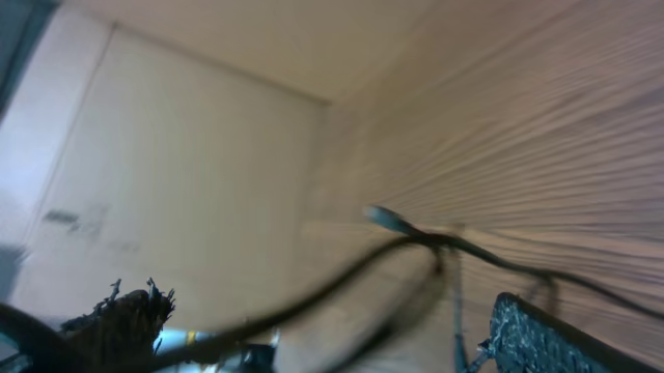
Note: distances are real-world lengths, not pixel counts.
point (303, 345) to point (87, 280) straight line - 59.2 centimetres
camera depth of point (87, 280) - 87.2 centimetres
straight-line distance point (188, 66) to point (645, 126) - 105.4 centimetres
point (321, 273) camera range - 78.4 centimetres
